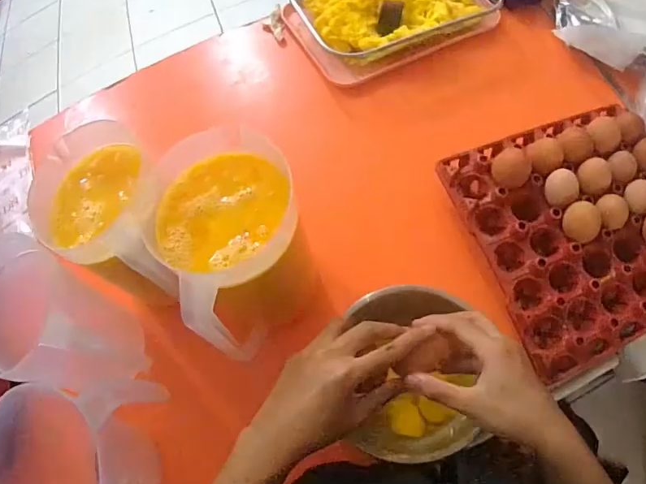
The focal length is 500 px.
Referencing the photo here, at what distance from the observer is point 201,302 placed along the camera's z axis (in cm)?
37.3

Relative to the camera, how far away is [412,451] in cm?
42.1

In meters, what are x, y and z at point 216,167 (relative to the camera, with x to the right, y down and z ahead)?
(-0.094, -0.065, 0.429)

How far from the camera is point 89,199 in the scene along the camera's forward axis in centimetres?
44.2

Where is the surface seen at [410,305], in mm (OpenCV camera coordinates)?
(84, 62, 475)

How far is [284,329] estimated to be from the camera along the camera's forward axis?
54.4cm

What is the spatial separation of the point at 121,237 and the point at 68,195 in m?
0.108

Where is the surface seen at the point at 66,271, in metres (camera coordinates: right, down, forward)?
(-0.246, 0.025, 0.431)

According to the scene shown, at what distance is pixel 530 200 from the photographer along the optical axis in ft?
1.776

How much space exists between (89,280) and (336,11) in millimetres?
511

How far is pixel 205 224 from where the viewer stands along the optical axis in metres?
0.413

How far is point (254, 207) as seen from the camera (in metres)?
0.419

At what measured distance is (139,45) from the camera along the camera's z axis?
6.612ft

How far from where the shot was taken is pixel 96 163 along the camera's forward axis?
1.503 feet
